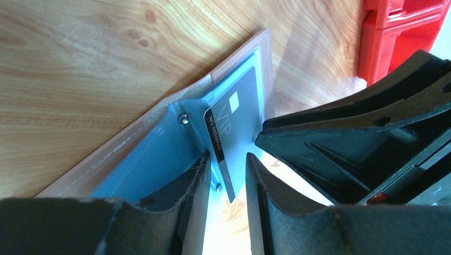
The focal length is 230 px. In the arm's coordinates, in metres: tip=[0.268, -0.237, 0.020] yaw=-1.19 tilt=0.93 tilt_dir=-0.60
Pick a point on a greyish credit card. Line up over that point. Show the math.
Greyish credit card: at (232, 116)
Going straight down, the gripper lands at: (227, 156)
Error right in the image ≈ 0.005 m
Error up in the image ≈ 0.026 m
Image right, in the arm's axes = (cos(yaw), sin(yaw)) = (cos(-1.19), sin(-1.19)) = (0.372, -0.928)
Image up, in the arm's axes = (-sin(yaw), cos(yaw)) = (0.928, 0.372)
Move = error right × image right + error up × image up = 0.005 × (0.372, -0.928) + 0.026 × (0.928, 0.372) = (0.026, 0.005) m
New position = tip + move = (0.268, -0.237) + (0.026, 0.005) = (0.294, -0.232) m
Length of the move = √(0.026² + 0.005²) = 0.026 m
Lined up to begin with (within 0.02 m)? 0.026 ≥ 0.02, so no
